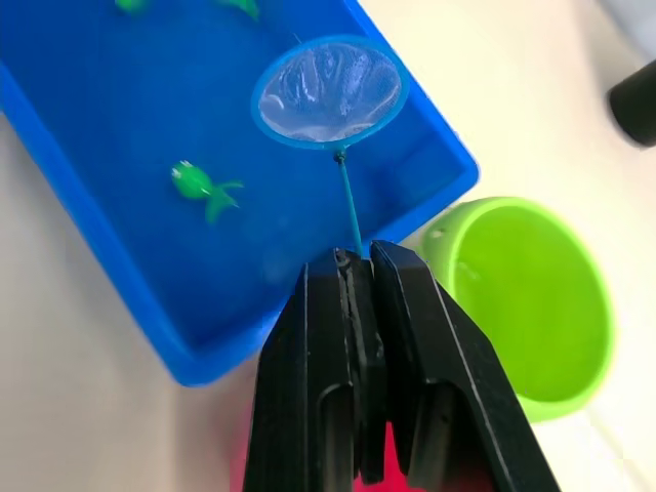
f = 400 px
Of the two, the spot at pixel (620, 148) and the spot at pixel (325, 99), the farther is the spot at pixel (620, 148).
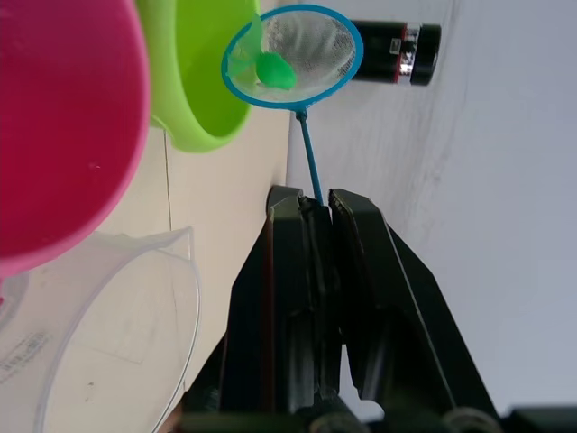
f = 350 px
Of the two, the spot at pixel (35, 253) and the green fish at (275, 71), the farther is the green fish at (275, 71).
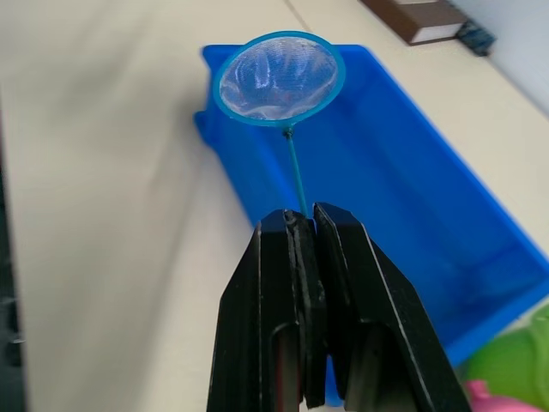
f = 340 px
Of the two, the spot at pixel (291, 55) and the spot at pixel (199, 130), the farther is the spot at pixel (199, 130).
